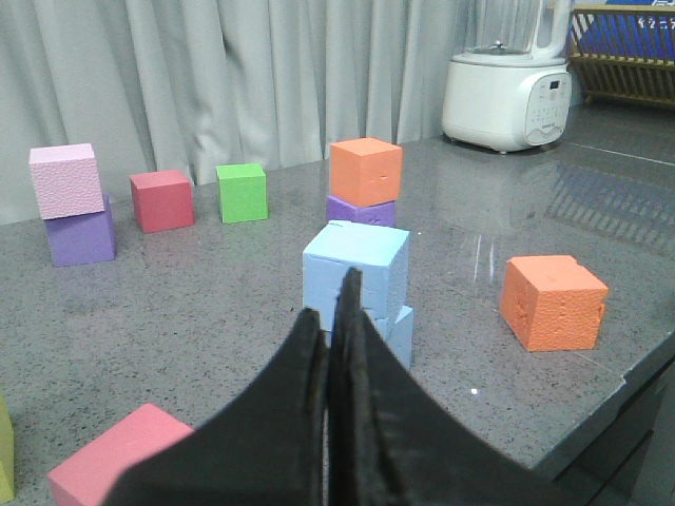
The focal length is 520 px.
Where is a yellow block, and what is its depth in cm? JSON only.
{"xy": [5, 426], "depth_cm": 32.1}
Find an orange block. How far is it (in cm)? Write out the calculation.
Location: (552, 306)
Opposite edges: (500, 303), (602, 303)
Size in pixels = 602 − 500 = 102 px
Actual size ≈ 8.6 cm
Distance = focal length × actual size / size in pixels = 520 × 8.6 / 102 = 43.8 cm
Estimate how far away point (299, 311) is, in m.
0.50
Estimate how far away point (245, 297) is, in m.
0.52
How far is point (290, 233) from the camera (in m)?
0.66
